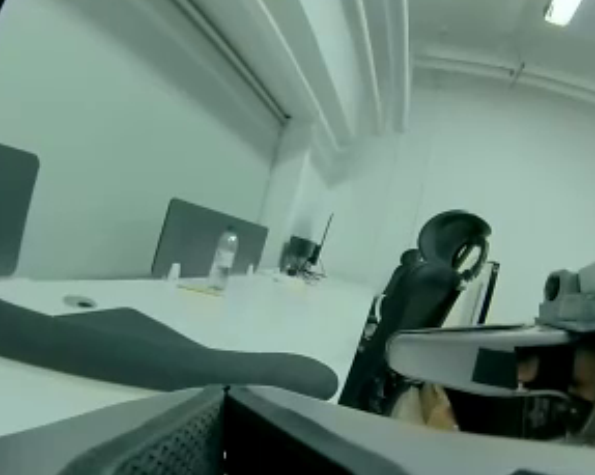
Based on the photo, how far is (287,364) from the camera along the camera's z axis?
46.3cm

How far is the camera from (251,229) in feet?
4.556

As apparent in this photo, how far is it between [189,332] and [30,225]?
22.75 inches

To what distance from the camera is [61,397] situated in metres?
0.247

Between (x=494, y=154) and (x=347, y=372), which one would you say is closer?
(x=347, y=372)

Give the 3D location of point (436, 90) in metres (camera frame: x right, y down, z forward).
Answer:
(1.363, -1.372, 2.821)

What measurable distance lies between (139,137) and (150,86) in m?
0.196

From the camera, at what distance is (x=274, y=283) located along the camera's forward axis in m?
1.510

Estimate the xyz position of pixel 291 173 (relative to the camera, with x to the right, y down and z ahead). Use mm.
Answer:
(-34, -431, 2089)

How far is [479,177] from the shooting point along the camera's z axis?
2.661m

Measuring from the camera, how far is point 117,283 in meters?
0.693

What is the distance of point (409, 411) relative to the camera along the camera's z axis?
218.0cm

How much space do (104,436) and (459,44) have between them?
3.445 metres

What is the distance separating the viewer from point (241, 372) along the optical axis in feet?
1.423

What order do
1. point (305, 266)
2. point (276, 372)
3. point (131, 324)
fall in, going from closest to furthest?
1. point (276, 372)
2. point (131, 324)
3. point (305, 266)

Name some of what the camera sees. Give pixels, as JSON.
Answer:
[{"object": "mat", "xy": [117, 337]}]

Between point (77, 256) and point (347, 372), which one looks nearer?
point (347, 372)

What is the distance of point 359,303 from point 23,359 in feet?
5.133
